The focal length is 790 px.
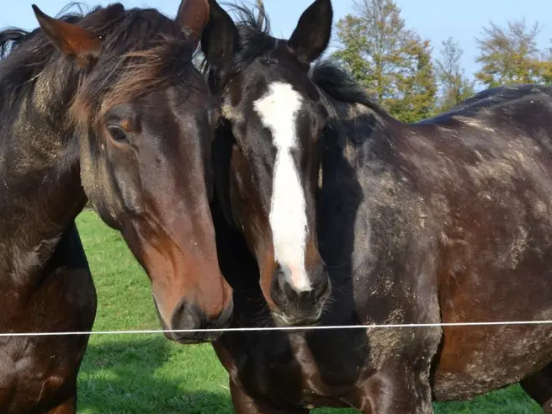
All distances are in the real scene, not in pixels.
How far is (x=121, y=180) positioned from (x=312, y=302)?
76 centimetres

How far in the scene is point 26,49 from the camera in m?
3.22

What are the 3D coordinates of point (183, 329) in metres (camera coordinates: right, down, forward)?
(-0.29, 0.38, 2.44)

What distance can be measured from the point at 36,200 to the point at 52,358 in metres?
0.67

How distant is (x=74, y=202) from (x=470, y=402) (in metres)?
4.23

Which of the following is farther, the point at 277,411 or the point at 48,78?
the point at 277,411

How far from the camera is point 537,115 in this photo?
4.48 m

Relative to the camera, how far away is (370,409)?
326 centimetres

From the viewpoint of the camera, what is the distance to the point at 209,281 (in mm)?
2452

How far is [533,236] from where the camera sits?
12.6 feet

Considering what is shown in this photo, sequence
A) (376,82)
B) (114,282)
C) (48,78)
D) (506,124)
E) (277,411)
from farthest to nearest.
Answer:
(376,82) > (114,282) > (506,124) > (277,411) > (48,78)

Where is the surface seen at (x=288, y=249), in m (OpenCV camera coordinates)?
(0.04, 0.15, 2.70)

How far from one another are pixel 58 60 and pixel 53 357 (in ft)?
3.99

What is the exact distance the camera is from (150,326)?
9538 millimetres

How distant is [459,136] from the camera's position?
4.07 meters

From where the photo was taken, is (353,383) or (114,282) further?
(114,282)

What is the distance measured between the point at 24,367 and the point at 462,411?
3.79 metres

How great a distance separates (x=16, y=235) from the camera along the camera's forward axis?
3.16m

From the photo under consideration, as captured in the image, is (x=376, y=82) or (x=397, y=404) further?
(x=376, y=82)

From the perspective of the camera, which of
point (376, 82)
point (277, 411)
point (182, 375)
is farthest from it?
point (376, 82)

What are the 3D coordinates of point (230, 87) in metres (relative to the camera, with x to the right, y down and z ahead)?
(-0.18, -0.47, 3.07)

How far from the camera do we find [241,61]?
3.07m

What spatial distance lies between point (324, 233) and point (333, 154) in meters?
0.37
